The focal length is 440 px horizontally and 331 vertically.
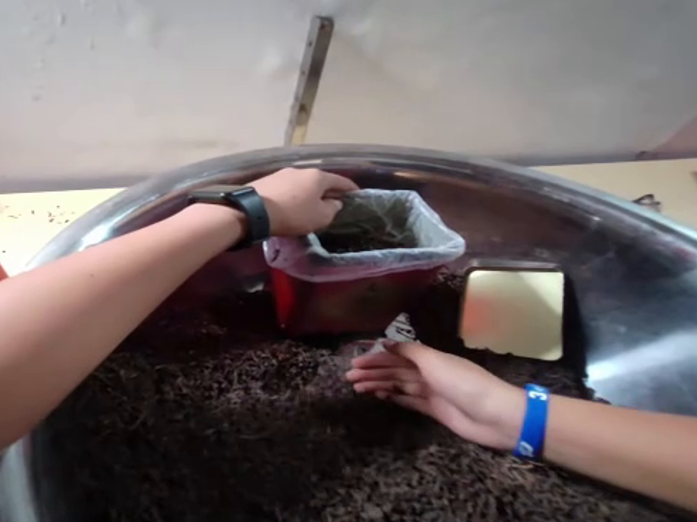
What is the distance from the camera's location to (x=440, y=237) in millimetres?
400

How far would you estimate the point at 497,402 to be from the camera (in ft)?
1.099

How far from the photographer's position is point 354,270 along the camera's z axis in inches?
14.02

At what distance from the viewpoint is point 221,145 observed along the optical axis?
2.136ft

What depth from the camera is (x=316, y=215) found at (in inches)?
13.31

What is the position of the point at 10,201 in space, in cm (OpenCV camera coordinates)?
(-46.8, -11.0, 53.3)

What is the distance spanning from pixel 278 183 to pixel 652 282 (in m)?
0.370

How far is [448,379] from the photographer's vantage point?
0.358 meters

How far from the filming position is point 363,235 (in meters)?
0.457

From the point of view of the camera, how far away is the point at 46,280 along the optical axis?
0.635 feet

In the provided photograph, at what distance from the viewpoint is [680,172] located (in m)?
1.071

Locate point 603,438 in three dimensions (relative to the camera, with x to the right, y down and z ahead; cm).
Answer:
(14.5, 13.9, 30.7)

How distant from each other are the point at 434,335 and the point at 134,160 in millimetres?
520

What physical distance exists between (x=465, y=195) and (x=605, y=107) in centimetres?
52.3

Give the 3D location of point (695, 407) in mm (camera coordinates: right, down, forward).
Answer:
(281, 161, 448)
